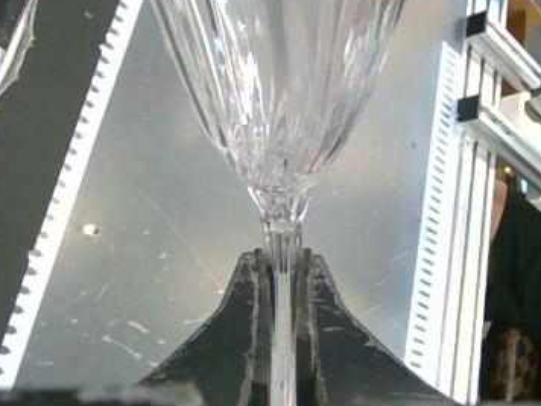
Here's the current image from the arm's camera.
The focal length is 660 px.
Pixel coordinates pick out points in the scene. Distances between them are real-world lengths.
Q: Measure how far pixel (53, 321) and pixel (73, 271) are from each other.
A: 1.2 in.
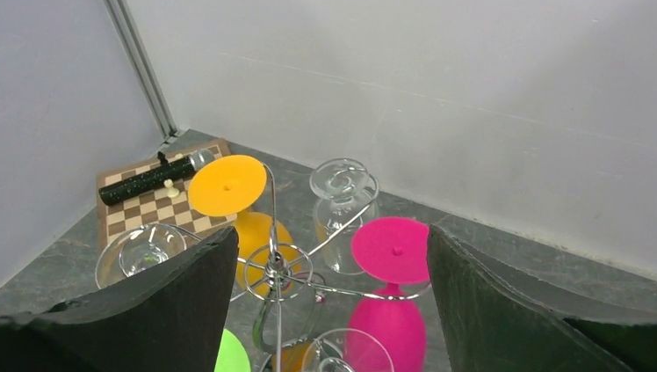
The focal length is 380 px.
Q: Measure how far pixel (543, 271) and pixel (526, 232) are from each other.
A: 3.3 in.
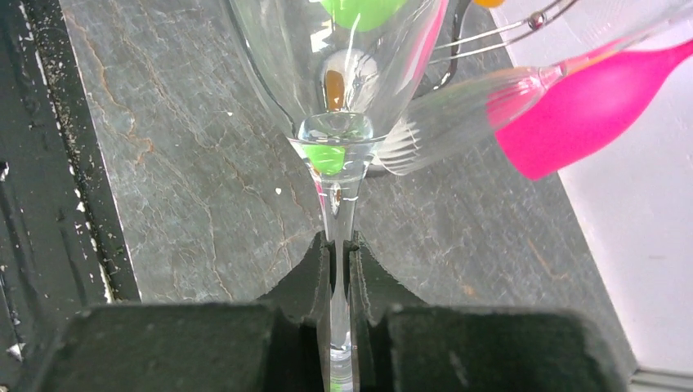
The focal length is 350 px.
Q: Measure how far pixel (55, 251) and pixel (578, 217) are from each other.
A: 30.5 in.
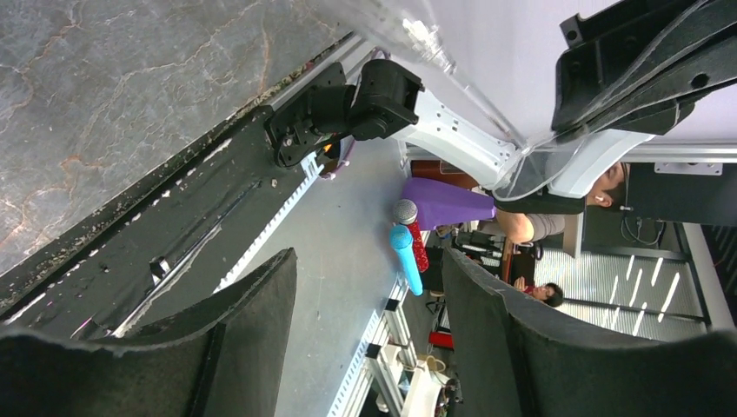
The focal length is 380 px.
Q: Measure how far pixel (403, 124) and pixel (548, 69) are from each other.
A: 15.3 in.
